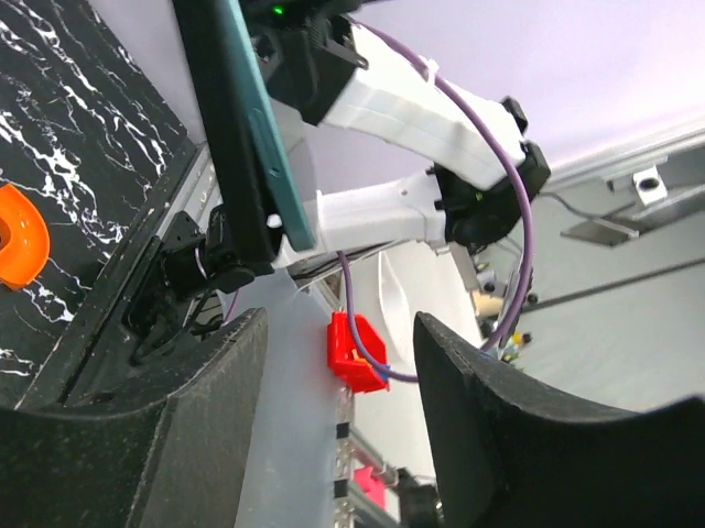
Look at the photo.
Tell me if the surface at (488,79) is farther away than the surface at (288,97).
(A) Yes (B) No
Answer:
(A)
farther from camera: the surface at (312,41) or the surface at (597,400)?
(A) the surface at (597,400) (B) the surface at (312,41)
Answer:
(A)
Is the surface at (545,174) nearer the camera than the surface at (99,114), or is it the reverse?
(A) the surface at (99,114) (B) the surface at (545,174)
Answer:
(B)
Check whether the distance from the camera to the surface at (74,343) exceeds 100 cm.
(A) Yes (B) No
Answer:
(B)
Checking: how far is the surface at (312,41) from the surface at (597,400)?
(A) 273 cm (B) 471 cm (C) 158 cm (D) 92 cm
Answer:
(A)
